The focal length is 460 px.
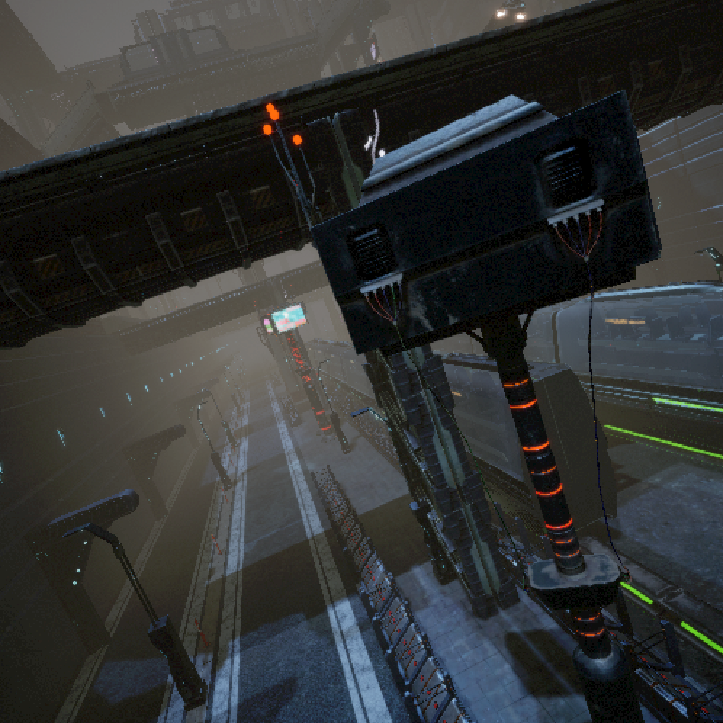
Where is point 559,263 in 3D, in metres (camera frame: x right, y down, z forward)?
(1.61, -0.78, 3.85)

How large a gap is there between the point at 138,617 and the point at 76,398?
1210 centimetres

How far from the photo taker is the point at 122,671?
14221 mm

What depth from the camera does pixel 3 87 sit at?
49.2 m

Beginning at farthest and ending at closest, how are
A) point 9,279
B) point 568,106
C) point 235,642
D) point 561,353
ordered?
point 561,353 > point 235,642 > point 568,106 > point 9,279

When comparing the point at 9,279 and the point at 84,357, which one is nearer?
the point at 9,279

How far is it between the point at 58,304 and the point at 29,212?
5.46ft

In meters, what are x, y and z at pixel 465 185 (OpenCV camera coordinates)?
(0.84, -1.41, 3.87)

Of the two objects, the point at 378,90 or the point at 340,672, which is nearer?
the point at 378,90

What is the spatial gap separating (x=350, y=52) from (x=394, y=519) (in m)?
47.2

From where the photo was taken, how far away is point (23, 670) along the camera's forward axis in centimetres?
1294

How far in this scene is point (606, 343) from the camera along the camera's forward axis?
18.2 meters

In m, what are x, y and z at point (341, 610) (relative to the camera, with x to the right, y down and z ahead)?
(-0.59, 7.50, 13.48)

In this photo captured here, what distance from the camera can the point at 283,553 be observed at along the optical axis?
18.1 metres

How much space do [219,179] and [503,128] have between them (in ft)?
20.9

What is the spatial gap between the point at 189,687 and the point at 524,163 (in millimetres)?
13956

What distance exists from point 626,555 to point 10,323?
50.3 feet

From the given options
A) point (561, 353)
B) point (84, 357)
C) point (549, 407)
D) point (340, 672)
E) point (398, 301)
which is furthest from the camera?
point (84, 357)

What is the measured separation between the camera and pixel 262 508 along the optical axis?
23.6 meters

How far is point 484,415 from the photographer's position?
15.9 meters

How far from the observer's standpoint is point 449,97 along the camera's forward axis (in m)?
9.59

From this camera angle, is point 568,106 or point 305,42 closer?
point 568,106

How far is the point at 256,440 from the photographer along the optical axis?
1536 inches
